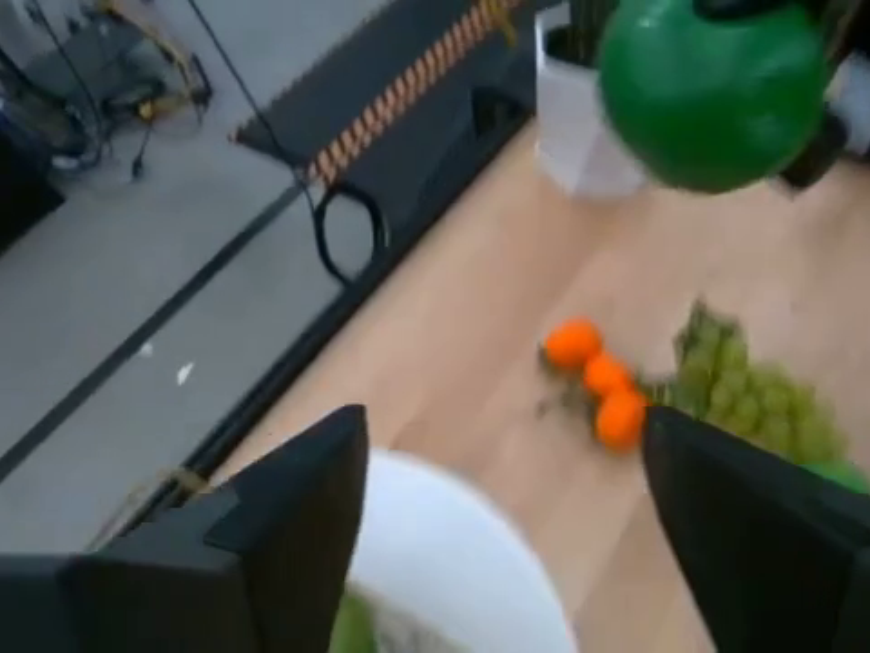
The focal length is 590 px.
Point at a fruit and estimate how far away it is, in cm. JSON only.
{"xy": [573, 345], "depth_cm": 47.2}
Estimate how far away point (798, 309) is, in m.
0.495
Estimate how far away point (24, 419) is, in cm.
164.8
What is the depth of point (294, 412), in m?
0.517
